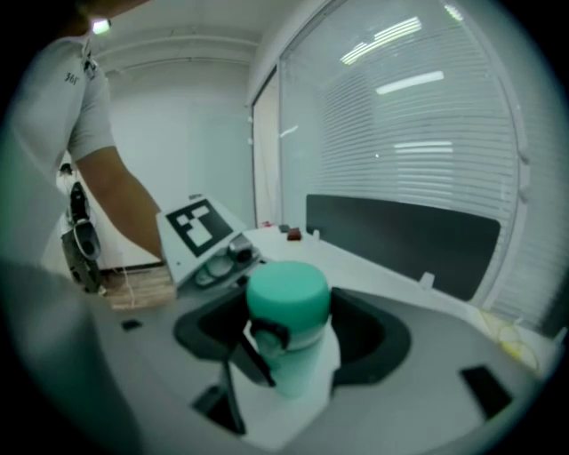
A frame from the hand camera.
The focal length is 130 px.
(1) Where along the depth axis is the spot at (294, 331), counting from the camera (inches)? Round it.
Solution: 3
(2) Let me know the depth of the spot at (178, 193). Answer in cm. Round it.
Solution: 148
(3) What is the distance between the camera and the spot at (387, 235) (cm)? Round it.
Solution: 40
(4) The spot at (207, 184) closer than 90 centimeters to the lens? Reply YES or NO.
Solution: NO
